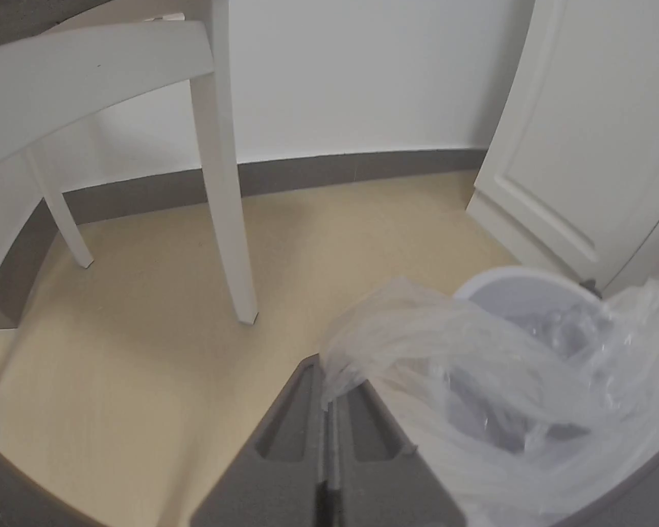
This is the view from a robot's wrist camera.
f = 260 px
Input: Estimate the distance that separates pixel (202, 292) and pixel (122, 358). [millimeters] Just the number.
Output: 169
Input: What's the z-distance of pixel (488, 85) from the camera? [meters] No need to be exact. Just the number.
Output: 0.63
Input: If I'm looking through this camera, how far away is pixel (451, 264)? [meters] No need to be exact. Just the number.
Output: 0.55
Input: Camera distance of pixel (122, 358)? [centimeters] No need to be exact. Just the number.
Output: 33
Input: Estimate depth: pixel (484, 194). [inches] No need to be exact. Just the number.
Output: 24
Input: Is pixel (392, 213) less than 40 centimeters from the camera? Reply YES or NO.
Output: NO
